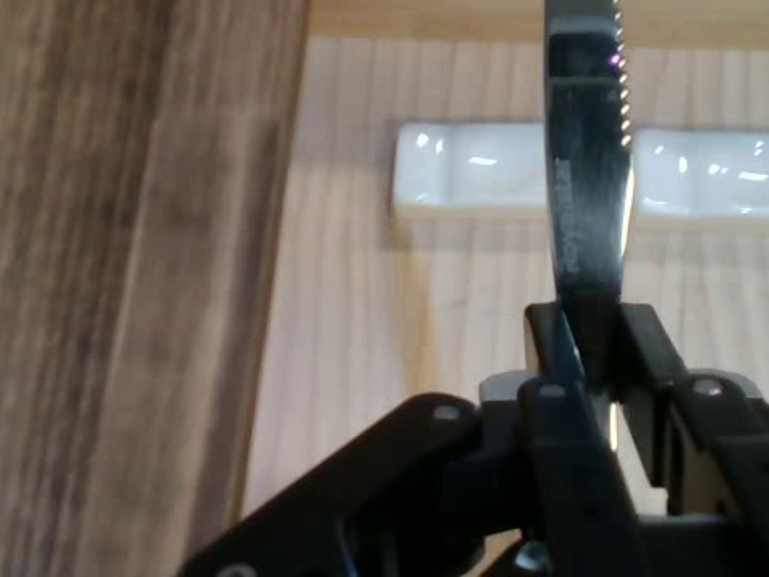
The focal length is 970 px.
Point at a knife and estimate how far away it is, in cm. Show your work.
Pixel: (587, 95)
Edges: (546, 119), (626, 116)
Apparent size = sqrt((626 - 546)**2 + (119 - 116)**2) = 80 px
Actual size ~ 1.3 cm
Distance from the camera = focal length * actual size / apparent size = 970 * 1.3 / 80 = 15.8 cm
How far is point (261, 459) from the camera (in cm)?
43.1
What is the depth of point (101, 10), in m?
0.378
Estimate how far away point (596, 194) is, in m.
0.167
